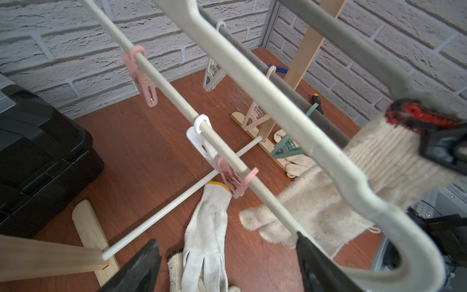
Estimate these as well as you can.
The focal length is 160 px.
Moving sideways at a steady speed, the off-white glove located at <379, 161> would exit the picture slowest by heading which way, left or right? Format: JSON
=> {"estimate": "left"}
If the yellow-edged cuff located at <217, 190> drifted to the left in the image and the off-white glove located at <379, 161> didn't move, would the two get closer horizontally? Format: JSON
=> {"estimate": "no"}
A list sorted from nearest to farthest from the camera puts the yellow-edged cuff located at <217, 190> before the off-white glove located at <379, 161>. Is that order wrong or correct? Format: JSON
=> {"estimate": "wrong"}
After exchanging the positions of the yellow-edged cuff located at <217, 190> and the off-white glove located at <379, 161>, would the camera see the off-white glove located at <379, 161> as the nearer of the two? Format: JSON
=> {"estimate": "no"}
